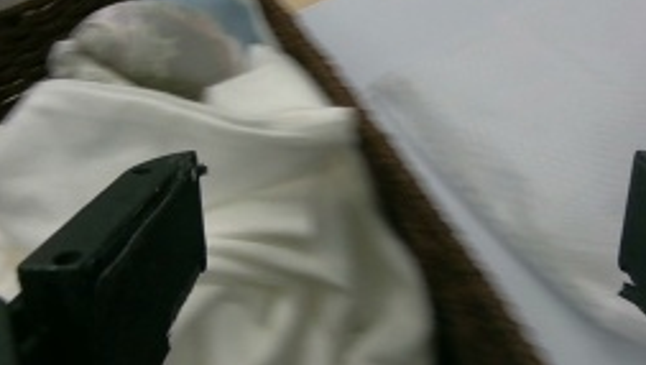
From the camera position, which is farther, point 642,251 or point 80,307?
point 642,251

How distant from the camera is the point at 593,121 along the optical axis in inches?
12.15

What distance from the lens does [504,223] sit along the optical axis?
278 millimetres

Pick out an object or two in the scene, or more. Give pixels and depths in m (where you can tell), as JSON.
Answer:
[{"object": "basket", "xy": [468, 307]}, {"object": "white clothes", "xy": [251, 220], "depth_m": 0.194}]

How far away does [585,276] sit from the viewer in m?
0.254

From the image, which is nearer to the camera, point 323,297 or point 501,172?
point 323,297

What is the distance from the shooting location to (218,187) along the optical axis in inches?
7.93

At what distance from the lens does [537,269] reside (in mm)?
260

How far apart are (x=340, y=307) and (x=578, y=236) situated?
0.464 ft

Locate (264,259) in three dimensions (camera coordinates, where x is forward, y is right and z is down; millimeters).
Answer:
(188, -19, 25)

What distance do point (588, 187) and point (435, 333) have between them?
140 millimetres

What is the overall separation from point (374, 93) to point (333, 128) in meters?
0.162

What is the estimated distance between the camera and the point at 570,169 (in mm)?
291

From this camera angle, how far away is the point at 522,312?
0.249 metres

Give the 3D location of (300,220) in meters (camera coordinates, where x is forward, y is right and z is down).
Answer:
(0.194, -0.007, 0.013)

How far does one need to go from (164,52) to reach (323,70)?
0.253ft

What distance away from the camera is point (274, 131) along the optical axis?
0.194 m

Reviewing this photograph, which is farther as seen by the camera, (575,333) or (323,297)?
(575,333)
